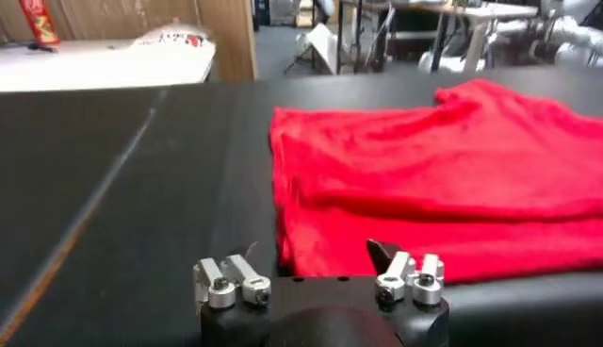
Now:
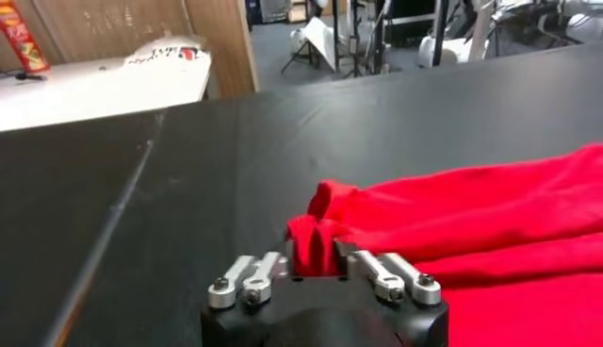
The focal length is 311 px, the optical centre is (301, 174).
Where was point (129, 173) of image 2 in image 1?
[132, 134]
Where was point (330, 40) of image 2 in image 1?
[333, 47]
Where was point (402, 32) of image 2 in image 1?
[406, 47]
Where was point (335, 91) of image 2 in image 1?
[326, 84]
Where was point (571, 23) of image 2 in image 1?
[560, 50]
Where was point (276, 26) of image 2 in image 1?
[282, 29]
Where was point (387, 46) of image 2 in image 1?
[389, 58]
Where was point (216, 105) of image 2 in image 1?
[218, 85]
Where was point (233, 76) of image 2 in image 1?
[234, 68]
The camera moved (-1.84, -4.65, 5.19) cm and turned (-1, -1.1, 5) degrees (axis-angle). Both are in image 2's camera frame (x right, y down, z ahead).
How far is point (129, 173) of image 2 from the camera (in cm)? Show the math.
Match in image 1: (132, 134)
Lens distortion: small
Without the rotation = (132, 134) rotated by (1, 1.1, -5) degrees = (136, 143)
Shift in y = 143 − 173 = -30 px
Pixels from centre = 143 − 174 = -31 px
Depth = (focal length × move down − pixels from centre × move ahead) ÷ shift = (311 × (-4.65) − (-31) × 5.19) ÷ (-30) = (-1446.15 − (-160.89)) ÷ (-30) = -1285.26 ÷ (-30) = 42.8 cm
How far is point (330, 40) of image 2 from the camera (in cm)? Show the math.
Match in image 1: (333, 47)
Lens distortion: small
Without the rotation = (333, 47) rotated by (1, 1.1, -5) degrees = (328, 38)
Shift in x = 328 − 330 = -2 px, too small to triangulate
Depth by eye ≈ 331.1 cm
